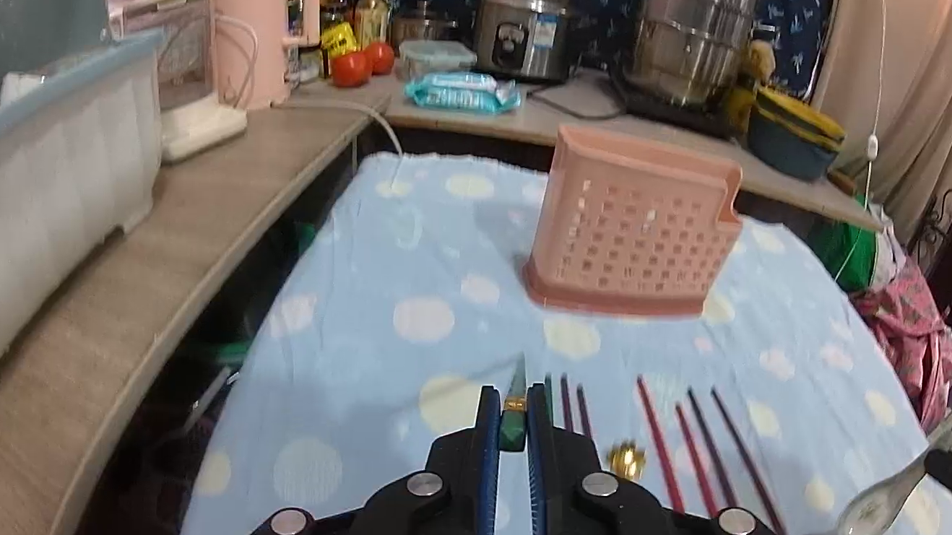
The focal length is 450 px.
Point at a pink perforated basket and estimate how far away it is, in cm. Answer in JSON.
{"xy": [635, 233], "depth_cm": 35.3}
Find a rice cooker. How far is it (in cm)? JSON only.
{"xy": [523, 27], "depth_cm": 83.9}
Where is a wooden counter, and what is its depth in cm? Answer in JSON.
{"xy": [151, 248], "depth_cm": 29.8}
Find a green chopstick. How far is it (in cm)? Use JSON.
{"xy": [513, 424], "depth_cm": 11.5}
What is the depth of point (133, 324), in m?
0.234
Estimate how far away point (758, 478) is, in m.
0.280
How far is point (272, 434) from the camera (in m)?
0.250
